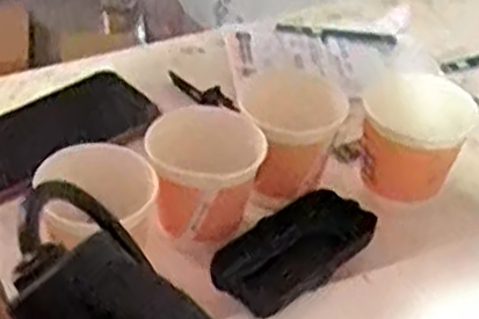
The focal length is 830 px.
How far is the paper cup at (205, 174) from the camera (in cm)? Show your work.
Edges: (205, 105), (205, 243)
Real size ≈ 8.7 cm
Apparent size = 243 - 105 = 138 px
Depth = focal length · real size / apparent size = 830 · 8.7 / 138 = 52.3 cm
